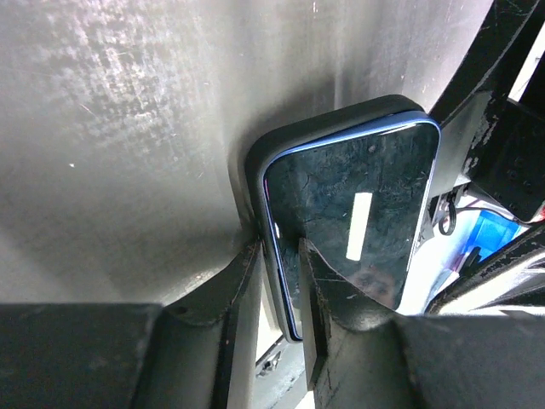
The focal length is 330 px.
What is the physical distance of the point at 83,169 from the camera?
8.1cm

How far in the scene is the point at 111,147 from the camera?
3.33 inches

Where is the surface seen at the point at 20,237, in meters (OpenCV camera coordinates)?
(-0.060, 0.008, 0.077)

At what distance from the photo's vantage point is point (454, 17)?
21.3 centimetres

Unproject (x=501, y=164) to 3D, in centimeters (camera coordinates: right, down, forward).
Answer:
(11.8, -2.1, 17.3)

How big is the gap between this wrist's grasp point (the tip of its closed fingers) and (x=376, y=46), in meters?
0.106

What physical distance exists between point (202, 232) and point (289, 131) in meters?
0.048

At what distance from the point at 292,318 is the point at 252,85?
12.1 cm

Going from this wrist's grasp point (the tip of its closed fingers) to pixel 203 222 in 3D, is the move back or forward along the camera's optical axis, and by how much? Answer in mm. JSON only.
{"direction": "back", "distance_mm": 28}

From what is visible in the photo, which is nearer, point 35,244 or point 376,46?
point 35,244

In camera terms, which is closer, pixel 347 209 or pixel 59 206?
pixel 59 206

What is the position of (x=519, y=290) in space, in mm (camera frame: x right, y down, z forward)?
(100, 35, 136)

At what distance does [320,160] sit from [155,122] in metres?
0.058

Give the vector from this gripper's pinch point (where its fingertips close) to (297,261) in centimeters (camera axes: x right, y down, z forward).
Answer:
(0.9, 0.6, 0.3)

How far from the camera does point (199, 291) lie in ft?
0.290

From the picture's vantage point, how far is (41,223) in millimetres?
79

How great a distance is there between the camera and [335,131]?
11.8 cm

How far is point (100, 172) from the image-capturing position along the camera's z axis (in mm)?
85

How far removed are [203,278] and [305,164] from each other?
61 millimetres

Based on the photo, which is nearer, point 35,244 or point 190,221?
point 35,244

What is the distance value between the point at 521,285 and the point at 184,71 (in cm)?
14.8

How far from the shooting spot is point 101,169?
0.085 m

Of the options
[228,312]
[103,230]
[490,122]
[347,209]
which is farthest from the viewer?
[490,122]

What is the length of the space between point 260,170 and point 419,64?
5.79 inches

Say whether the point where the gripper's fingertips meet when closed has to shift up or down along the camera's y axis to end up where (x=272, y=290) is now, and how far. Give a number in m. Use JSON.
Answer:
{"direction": "down", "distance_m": 0.024}

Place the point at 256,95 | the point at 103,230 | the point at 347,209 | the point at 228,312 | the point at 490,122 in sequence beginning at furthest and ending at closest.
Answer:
the point at 490,122, the point at 347,209, the point at 256,95, the point at 103,230, the point at 228,312

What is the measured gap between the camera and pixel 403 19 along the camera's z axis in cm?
16.6
